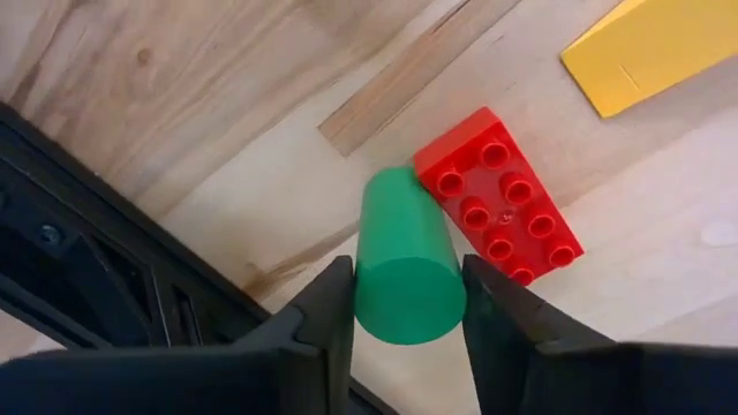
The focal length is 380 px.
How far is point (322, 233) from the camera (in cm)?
15.9
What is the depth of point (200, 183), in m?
0.149
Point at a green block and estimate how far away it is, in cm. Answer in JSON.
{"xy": [403, 259], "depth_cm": 8.7}
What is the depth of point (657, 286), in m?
0.168
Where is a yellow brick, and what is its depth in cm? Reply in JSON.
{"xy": [657, 46], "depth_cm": 11.0}
